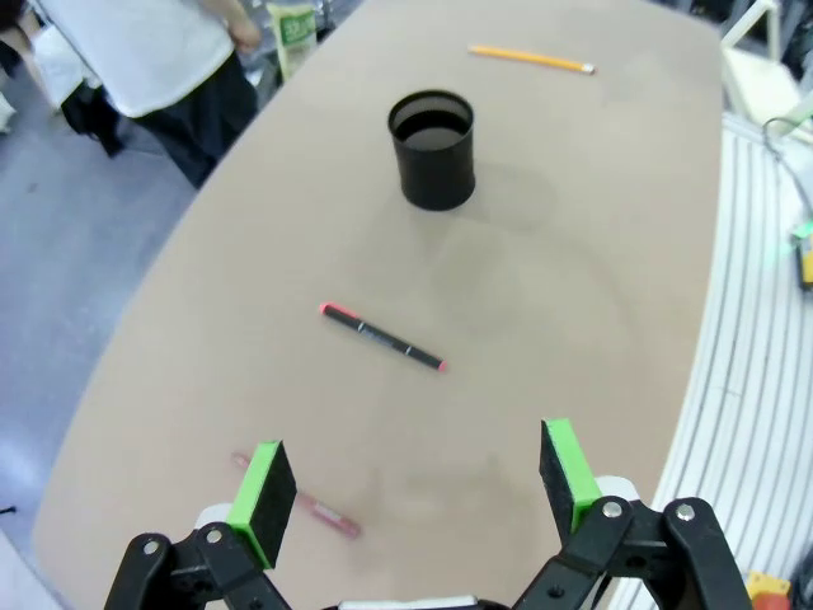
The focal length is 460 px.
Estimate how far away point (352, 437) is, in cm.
41.0
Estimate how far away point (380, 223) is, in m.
0.488
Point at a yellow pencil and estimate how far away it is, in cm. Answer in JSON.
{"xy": [478, 50], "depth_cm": 57.5}
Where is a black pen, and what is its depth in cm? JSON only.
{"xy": [332, 310], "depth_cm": 44.9}
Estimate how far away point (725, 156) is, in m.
0.625
